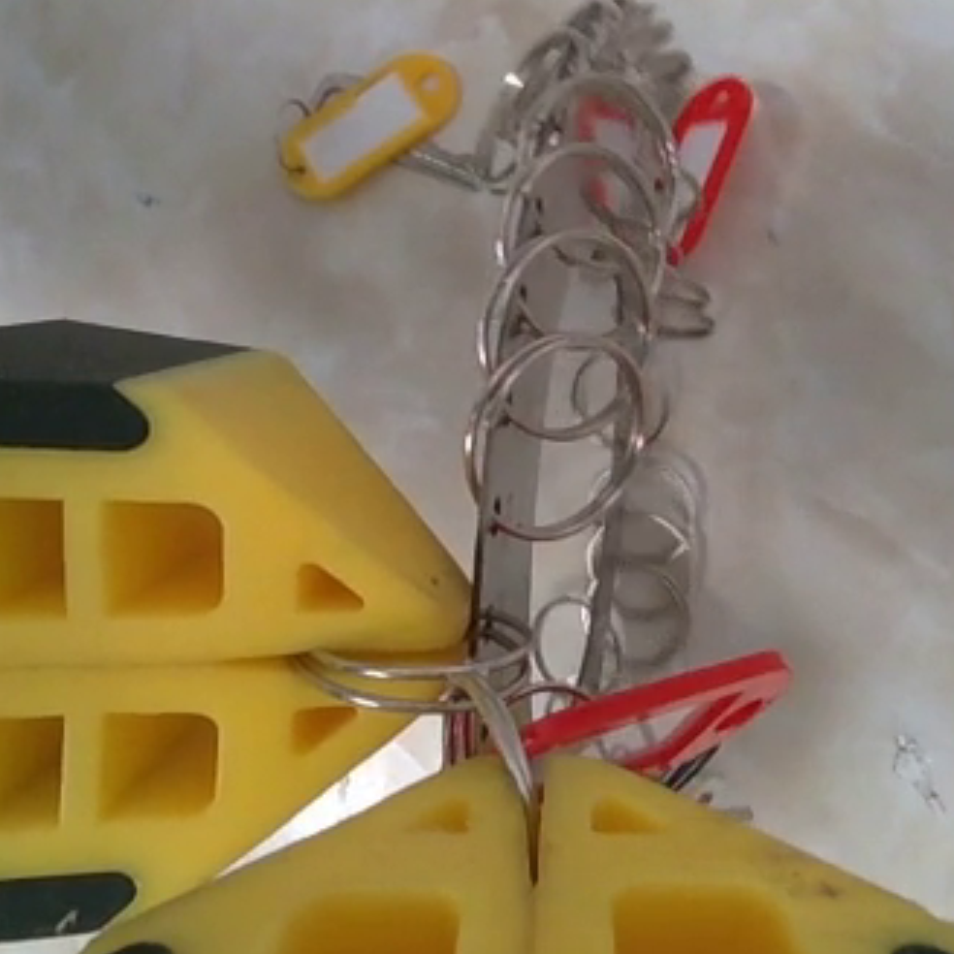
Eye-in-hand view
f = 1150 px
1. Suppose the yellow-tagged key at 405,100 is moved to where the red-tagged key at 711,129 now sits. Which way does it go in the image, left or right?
right
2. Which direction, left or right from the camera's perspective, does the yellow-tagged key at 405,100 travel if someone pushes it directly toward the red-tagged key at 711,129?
right
